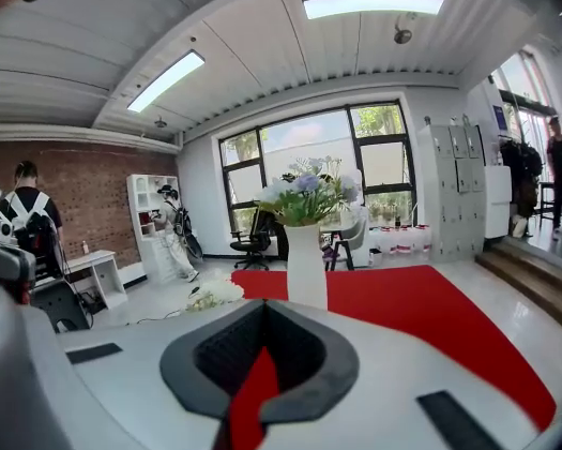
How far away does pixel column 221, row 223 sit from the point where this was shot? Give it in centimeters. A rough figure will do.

Pixel column 221, row 223 sits about 328 centimeters away.

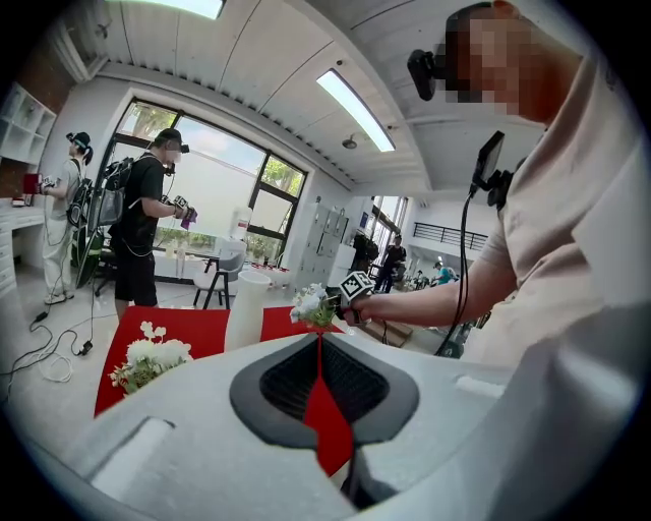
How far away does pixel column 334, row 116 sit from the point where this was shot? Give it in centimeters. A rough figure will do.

Pixel column 334, row 116 sits about 170 centimeters away.

